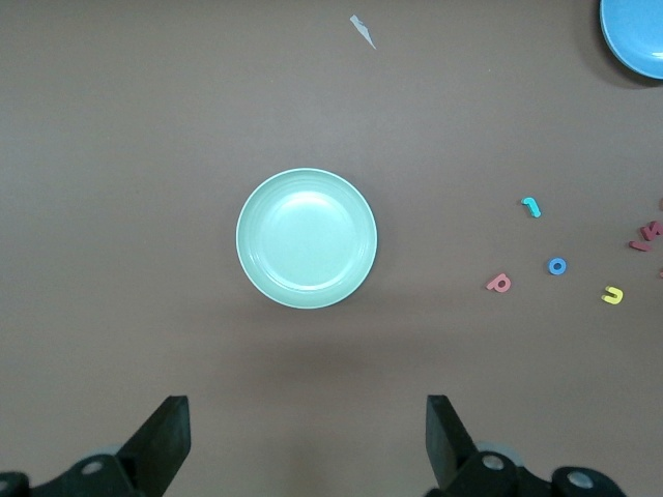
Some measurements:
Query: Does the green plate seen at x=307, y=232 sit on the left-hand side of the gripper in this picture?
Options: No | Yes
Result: Yes
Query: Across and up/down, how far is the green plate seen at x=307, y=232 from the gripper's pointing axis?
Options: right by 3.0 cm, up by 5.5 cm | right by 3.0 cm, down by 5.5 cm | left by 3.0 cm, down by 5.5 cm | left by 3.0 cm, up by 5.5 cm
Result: left by 3.0 cm, up by 5.5 cm
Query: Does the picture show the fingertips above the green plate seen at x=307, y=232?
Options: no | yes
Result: no
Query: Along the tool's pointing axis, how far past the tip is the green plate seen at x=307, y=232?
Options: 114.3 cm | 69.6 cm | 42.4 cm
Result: 42.4 cm
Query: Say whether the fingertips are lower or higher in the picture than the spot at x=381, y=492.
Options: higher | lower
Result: higher
